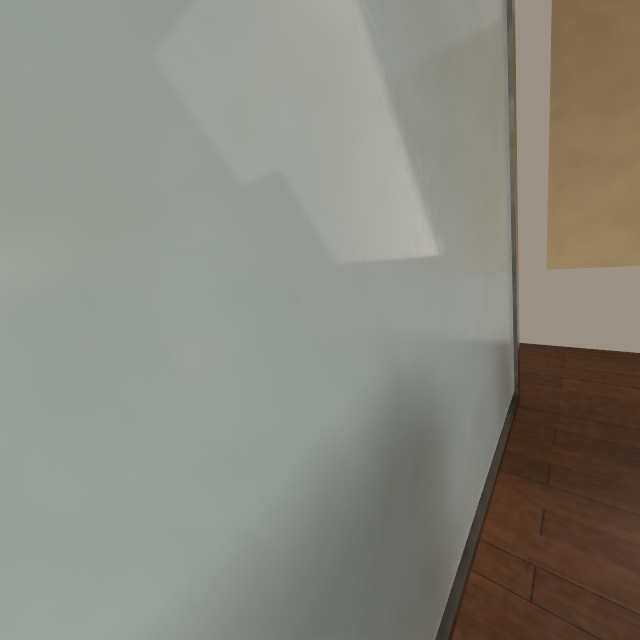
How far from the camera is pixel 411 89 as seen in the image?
50.6cm

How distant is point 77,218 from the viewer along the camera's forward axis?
186 mm

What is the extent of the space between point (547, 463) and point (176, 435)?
6.167 ft

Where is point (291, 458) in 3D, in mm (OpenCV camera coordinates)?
(-31, 152, 337)

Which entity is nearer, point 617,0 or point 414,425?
point 414,425

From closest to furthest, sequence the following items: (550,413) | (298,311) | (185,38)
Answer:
1. (185,38)
2. (298,311)
3. (550,413)

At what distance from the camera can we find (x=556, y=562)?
1.15 metres

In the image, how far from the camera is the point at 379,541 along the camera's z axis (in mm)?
504

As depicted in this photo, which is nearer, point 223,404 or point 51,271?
point 51,271

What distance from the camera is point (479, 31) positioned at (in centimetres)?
76.5

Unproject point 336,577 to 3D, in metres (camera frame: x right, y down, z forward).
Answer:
(0.022, 0.348, 0.415)

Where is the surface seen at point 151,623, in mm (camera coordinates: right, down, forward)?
(-127, 229, 232)

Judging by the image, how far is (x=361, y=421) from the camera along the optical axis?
0.44m

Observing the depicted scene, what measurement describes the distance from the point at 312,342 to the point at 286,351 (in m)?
0.04

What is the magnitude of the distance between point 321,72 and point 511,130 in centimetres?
107.1

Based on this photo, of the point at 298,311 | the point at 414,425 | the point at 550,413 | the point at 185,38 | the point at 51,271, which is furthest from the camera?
the point at 550,413

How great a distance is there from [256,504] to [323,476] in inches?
4.11

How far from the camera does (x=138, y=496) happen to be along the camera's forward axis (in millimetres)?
220

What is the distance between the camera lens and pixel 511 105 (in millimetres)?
1051

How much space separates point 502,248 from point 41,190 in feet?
4.09

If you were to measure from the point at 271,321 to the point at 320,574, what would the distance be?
334mm

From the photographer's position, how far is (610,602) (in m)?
1.02

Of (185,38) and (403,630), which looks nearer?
(185,38)
